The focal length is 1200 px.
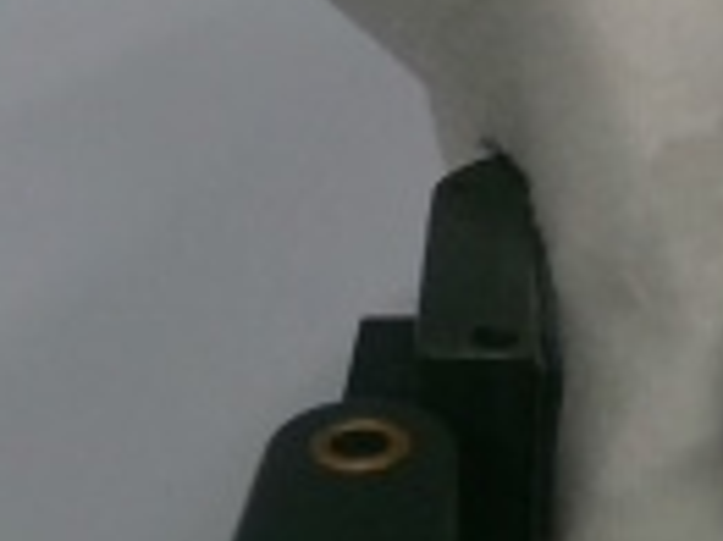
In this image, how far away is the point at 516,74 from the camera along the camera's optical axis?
0.334ft

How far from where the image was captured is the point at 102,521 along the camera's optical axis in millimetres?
170

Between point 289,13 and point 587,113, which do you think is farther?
point 289,13

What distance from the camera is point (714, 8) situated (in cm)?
9.2

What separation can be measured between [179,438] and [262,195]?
0.132 feet

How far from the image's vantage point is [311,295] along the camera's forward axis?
0.183m

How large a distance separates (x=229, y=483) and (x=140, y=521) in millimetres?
13

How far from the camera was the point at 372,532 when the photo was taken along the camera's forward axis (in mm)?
67

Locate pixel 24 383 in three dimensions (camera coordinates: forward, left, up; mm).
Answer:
(180, 47, -16)

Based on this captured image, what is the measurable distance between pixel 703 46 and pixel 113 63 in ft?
0.438

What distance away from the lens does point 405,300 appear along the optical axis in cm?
18.1

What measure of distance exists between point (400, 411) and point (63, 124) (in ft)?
0.447

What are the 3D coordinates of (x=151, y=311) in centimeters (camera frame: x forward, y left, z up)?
(18.3, 3.0, -0.6)

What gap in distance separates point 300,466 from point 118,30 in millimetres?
150

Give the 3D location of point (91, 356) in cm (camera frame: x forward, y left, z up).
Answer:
(18.1, 3.9, -1.2)

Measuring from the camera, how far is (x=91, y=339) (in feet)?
0.597

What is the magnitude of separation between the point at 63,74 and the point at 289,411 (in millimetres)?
72

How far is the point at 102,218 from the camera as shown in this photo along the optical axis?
19.1cm

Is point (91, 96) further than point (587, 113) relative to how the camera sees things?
Yes

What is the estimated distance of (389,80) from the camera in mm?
200
